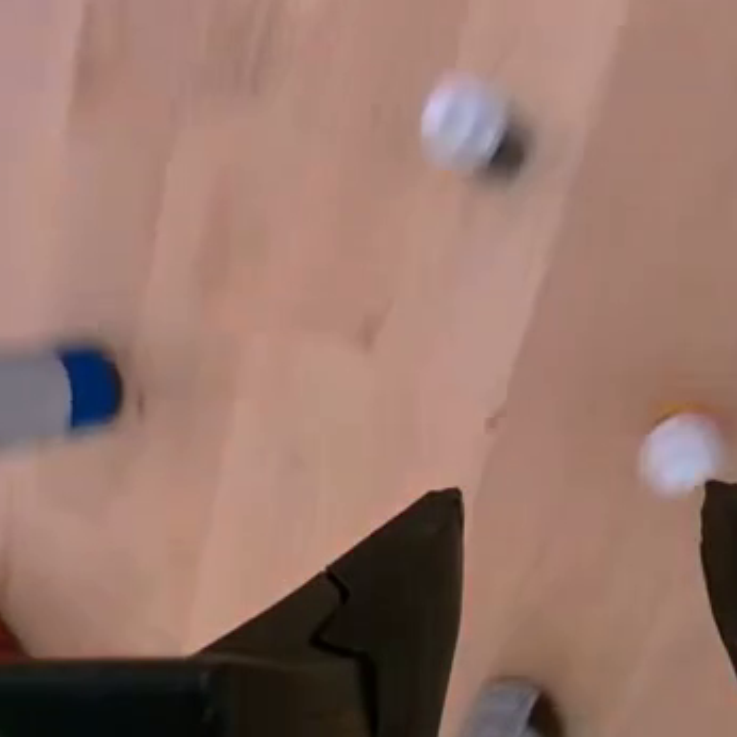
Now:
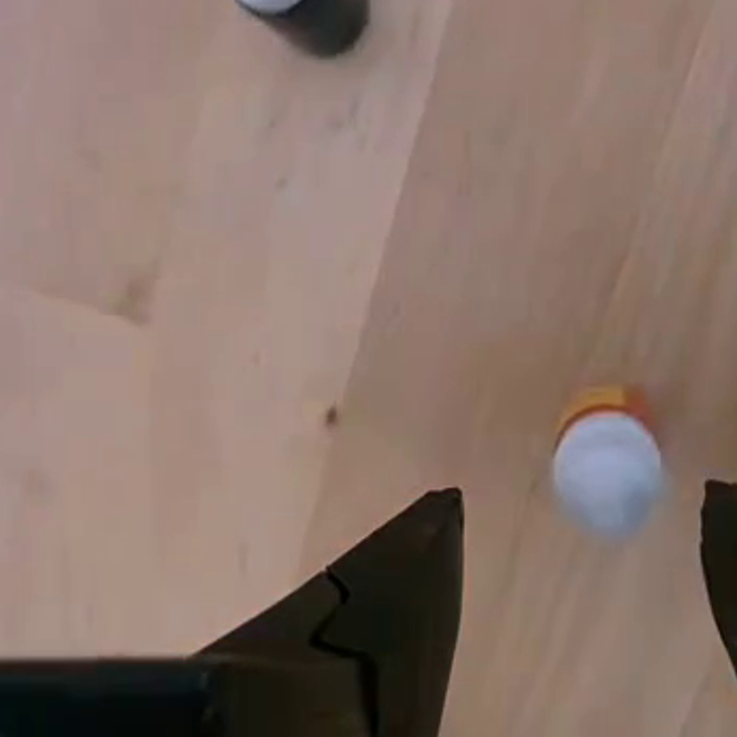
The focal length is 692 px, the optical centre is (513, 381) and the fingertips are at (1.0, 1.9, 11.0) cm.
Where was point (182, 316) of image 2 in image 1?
[396, 348]
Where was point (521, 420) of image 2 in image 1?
[624, 427]
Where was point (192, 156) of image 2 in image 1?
[409, 242]
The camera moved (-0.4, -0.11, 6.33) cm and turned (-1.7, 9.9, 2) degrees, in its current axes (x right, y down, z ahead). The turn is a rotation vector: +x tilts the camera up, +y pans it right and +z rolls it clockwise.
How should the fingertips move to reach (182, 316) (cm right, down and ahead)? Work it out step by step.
Match in image 1: (396, 348)
Lens distortion: small
Without the rotation = (396, 348) rotated by (1.7, -9.9, -2) degrees = (266, 332)
Disparity in x = 266 − 182 = 84 px
Pixels from centre = 266 − 513 = -247 px
Depth = (focal length × move right − pixels from centre × move ahead) / disparity = (692 × (-0.4) − (-247) × 6.33) / 84 = (-276.8 − (-1563.51)) / 84 = 1286.71 / 84 = 15.3 cm
Right of the camera = (x − centre x) × depth / focal length = (182 − 513) × 15.3 / 692 = -7.3 cm
Down from the camera = (y − centre y) × depth / focal length = (316 − 381) × 15.3 / 692 = -1.4 cm
From the fingertips = (right, down, depth) − fingertips = (-7.3, -1.4, 15.3) − (1.0, 1.9, 11.0) = (-8.3, -3.3, 4.3) cm
Would the fingertips close on that exact spot? no
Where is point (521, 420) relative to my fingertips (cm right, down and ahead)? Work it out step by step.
Match in image 1: (624, 427)
Lens distortion: small
Without the rotation = (624, 427) rotated by (1.7, -9.9, -2) degrees = (505, 404)
Disparity in x = 505 − 521 = -16 px
Pixels from centre = 505 − 513 = -8 px
Depth = (focal length × move right − pixels from centre × move ahead) / disparity = (692 × (-0.4) − (-8) × 6.33) / (-16) = (-276.8 − (-50.64)) / (-16) = -226.16 / (-16) = 14.1 cm
Right of the camera = (x − centre x) × depth / focal length = (521 − 513) × 14.1 / 692 = 0.2 cm
Down from the camera = (y − centre y) × depth / focal length = (420 − 381) × 14.1 / 692 = 0.8 cm
From the fingertips = (right, down, depth) − fingertips = (0.2, 0.8, 14.1) − (1.0, 1.9, 11.0) = (-0.8, -1.1, 3.1) cm
Would the fingertips close on that exact spot? no
